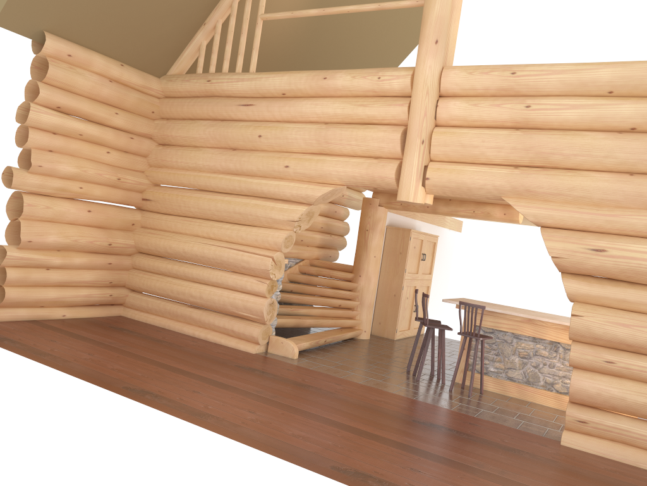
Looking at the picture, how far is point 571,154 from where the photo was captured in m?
6.67

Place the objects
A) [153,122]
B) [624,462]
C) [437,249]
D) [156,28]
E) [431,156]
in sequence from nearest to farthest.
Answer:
1. [624,462]
2. [431,156]
3. [156,28]
4. [153,122]
5. [437,249]

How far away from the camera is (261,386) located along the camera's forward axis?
22.9 feet

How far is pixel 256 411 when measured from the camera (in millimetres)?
5996

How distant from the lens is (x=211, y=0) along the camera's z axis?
967cm

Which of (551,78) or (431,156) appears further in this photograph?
(431,156)

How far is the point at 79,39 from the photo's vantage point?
28.8ft

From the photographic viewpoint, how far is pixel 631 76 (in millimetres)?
6416

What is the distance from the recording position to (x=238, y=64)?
31.4ft

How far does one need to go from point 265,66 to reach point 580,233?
7.53 metres

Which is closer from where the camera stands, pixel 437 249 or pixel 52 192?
pixel 52 192

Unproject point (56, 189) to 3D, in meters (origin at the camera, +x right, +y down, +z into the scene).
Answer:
(-4.22, -0.84, 8.86)

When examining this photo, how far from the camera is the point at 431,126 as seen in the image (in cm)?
760

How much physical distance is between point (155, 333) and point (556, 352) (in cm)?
622

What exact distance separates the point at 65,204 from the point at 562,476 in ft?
26.2

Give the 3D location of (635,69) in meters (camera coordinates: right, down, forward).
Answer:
(3.56, -1.98, 6.40)

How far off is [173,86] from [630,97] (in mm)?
7303

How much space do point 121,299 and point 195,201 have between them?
235 centimetres

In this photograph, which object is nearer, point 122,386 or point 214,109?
point 122,386

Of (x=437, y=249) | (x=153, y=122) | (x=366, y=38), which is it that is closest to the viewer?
(x=153, y=122)

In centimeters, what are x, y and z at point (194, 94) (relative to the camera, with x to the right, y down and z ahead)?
(-228, -263, 995)

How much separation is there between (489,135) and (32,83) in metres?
6.73

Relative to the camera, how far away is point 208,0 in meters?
9.63
